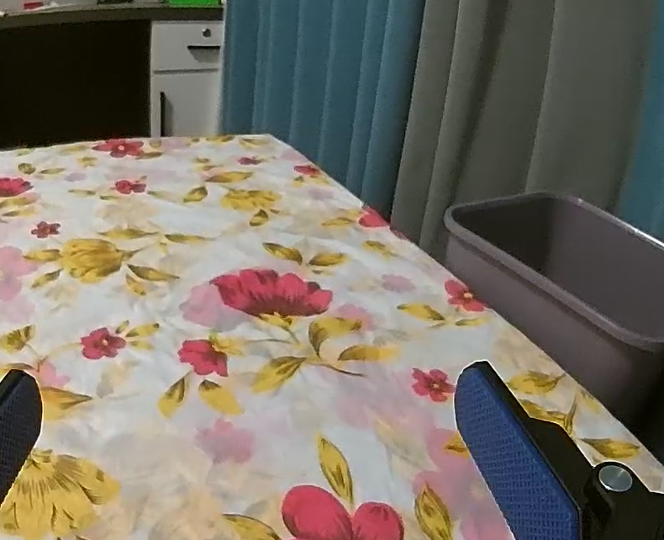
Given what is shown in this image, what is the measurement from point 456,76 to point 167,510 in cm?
55.7

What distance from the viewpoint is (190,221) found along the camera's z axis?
465mm

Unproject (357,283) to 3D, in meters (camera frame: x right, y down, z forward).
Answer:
(0.021, 0.010, 0.413)

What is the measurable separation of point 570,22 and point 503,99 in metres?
0.135

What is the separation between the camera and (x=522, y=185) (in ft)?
2.020

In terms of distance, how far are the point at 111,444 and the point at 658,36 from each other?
62.7cm

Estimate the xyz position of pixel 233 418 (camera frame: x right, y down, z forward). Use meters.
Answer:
(-0.052, 0.082, 0.269)

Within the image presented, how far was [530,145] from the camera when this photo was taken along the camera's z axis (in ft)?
1.934

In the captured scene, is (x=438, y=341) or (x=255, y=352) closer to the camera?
(x=255, y=352)

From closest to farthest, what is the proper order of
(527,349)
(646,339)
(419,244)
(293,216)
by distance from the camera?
(646,339), (527,349), (293,216), (419,244)

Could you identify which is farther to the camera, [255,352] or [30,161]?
[30,161]

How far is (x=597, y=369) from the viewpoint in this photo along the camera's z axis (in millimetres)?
335

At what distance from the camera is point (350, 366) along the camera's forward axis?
32.4 centimetres

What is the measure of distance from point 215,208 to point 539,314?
0.318 meters

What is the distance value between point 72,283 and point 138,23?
4.046 ft

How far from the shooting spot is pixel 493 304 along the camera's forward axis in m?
0.411

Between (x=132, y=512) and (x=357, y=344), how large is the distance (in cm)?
18.5

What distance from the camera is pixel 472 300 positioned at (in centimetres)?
40.6

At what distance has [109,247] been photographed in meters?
0.404

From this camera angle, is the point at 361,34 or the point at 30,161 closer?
the point at 30,161

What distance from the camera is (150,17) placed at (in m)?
1.242

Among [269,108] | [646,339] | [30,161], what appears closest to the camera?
[646,339]

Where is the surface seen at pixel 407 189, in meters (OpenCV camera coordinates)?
(0.109, -0.113, 0.725)
